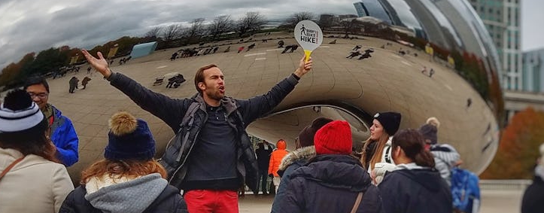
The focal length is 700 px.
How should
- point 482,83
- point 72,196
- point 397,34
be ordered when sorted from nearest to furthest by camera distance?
point 72,196 → point 397,34 → point 482,83

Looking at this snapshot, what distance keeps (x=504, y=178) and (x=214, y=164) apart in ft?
32.5

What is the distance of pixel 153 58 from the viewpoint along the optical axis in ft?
7.92

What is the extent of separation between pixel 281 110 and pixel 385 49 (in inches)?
18.5

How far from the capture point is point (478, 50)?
330cm

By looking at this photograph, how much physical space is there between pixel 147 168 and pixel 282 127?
0.65 metres

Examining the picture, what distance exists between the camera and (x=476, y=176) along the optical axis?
468 centimetres

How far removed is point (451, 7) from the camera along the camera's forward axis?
3177 millimetres

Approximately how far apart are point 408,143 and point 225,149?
104 cm

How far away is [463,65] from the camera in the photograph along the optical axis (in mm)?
3118

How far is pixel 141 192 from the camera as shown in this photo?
7.37 ft

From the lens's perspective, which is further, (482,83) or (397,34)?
(482,83)

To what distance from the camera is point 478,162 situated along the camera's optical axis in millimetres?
3774

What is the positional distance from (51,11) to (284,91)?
88cm

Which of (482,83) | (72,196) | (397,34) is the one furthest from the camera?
(482,83)

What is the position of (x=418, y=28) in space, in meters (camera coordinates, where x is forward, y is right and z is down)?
(2.81, 0.60, -0.32)

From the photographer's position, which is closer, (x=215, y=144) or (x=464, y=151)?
(x=215, y=144)

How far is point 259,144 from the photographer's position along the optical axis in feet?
8.81

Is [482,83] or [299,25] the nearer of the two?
[299,25]

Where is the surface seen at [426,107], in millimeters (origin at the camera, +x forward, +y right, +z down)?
(2992, 670, 3)

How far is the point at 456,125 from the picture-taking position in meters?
3.24

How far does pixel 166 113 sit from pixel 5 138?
534mm

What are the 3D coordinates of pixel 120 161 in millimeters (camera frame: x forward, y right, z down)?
(2353, -507, 183)
